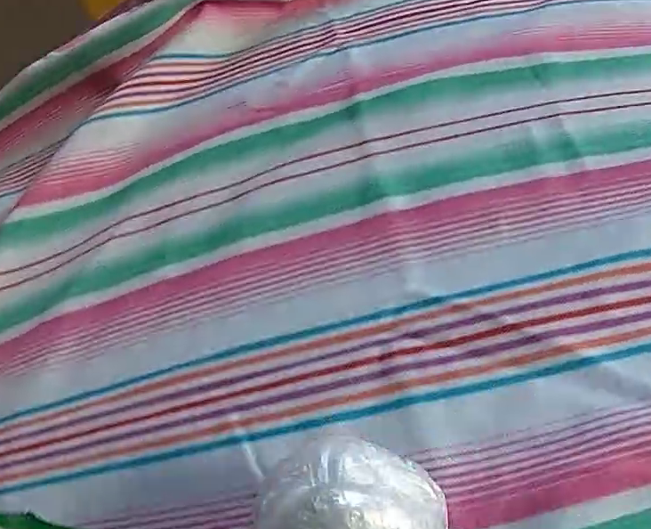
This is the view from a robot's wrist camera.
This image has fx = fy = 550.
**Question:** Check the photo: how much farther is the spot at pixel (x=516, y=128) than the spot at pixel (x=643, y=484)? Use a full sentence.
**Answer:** The distance from the camera to the spot at pixel (x=516, y=128) minus the distance to the spot at pixel (x=643, y=484) comes out to 8.2 cm.

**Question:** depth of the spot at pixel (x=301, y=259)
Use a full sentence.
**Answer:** The scene depth at the spot at pixel (x=301, y=259) is 19.3 cm.

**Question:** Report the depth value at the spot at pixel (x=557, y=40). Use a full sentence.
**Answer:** The image puts the spot at pixel (x=557, y=40) at a depth of 22.4 cm.

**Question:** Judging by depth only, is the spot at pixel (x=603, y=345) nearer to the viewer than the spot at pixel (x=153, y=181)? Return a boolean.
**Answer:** True

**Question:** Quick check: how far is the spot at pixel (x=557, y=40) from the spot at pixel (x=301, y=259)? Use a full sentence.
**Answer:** Between the spot at pixel (x=557, y=40) and the spot at pixel (x=301, y=259), the distance is 15.8 cm.

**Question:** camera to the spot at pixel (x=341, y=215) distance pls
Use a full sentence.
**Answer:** The range from the camera to the spot at pixel (x=341, y=215) is 19.8 cm.

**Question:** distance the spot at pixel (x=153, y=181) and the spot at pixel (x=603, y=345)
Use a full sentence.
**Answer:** The direct distance between the spot at pixel (x=153, y=181) and the spot at pixel (x=603, y=345) works out to 19.5 cm.

